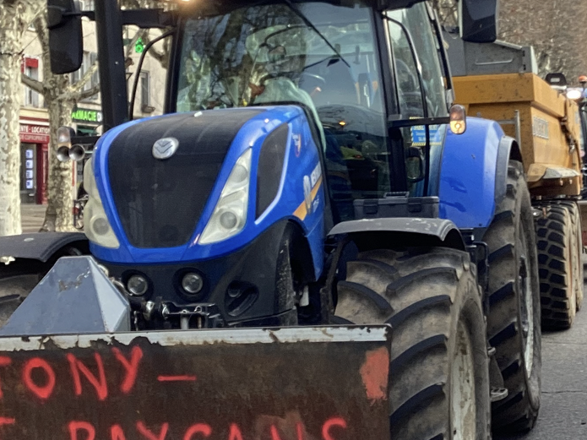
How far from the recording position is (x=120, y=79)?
5.61m

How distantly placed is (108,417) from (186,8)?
2.69m

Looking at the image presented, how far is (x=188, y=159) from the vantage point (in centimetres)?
461

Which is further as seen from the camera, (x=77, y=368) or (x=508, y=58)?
(x=508, y=58)

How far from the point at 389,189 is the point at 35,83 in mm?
22531

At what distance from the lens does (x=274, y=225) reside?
463 centimetres

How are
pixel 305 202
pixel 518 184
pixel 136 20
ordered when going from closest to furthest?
pixel 305 202 → pixel 136 20 → pixel 518 184

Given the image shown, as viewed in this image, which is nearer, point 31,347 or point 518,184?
point 31,347

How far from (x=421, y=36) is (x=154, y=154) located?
2007 millimetres

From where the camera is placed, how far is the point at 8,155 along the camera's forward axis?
45.6 ft

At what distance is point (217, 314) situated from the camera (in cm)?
448

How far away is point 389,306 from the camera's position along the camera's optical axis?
13.8 feet

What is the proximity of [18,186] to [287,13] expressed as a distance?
935cm

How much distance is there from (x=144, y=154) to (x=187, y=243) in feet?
1.48

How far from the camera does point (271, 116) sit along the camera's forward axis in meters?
4.91

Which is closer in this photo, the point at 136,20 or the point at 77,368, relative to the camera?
the point at 77,368

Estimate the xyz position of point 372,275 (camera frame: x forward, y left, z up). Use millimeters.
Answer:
(4395, -304, -216)

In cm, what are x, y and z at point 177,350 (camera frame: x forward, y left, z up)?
(365, 37, -42)

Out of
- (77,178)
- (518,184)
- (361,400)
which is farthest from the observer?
(77,178)

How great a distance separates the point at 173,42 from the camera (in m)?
5.83

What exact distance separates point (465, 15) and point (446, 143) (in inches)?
53.8

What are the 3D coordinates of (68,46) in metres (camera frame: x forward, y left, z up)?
(5.64, 1.10, 0.85)

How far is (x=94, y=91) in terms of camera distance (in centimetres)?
2351
